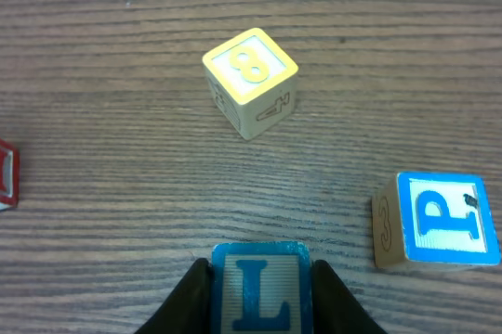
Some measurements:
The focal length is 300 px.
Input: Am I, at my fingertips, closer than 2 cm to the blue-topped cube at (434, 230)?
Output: No.
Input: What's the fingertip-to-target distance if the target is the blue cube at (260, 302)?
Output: 1.0 cm.
